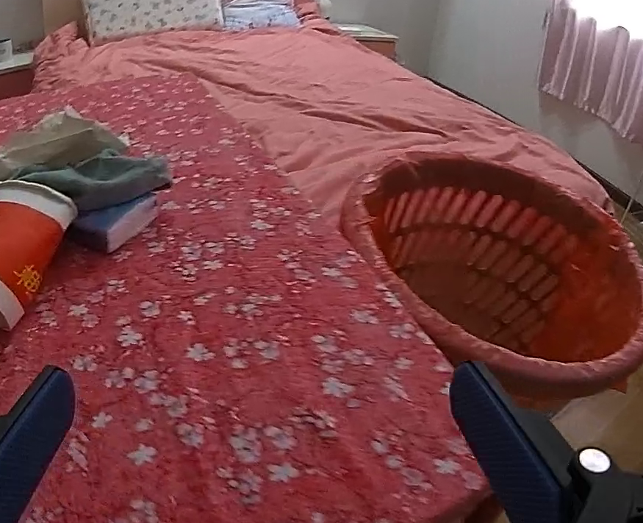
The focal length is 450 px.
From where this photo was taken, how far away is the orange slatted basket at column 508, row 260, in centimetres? about 45.1 cm
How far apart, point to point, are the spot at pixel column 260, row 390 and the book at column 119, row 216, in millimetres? about 143 mm
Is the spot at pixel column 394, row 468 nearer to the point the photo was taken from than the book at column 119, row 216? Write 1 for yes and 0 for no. 1
